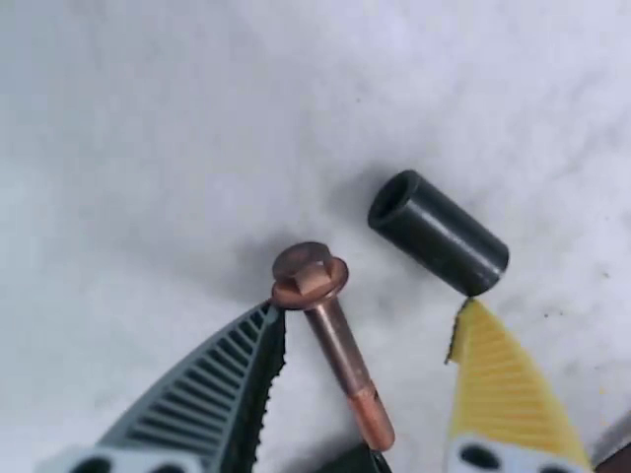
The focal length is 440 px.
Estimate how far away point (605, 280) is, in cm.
14.1
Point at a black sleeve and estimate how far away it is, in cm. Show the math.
Position in the image: (438, 247)
Endpoints: (380, 189), (498, 281)
Size in pixels = √((498 - 380)² + (281 - 189)²) = 150 px
Physical size ≈ 4.0 cm
Depth = focal length · physical size / size in pixels = 440 · 4.0 / 150 = 11.7 cm
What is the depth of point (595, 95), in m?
0.123
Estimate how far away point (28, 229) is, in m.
0.119
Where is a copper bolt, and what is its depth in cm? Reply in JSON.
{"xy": [329, 330], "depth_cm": 11.9}
